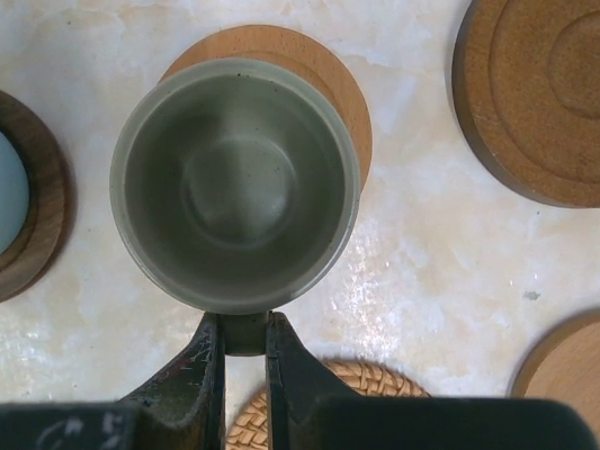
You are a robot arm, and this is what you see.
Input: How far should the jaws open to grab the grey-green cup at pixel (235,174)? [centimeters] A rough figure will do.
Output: about 6 cm
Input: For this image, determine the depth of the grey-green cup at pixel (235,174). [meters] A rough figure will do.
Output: about 0.14 m
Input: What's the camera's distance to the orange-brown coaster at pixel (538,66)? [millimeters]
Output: about 168 mm
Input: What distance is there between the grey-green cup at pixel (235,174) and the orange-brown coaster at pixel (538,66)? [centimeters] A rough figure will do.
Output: about 13 cm
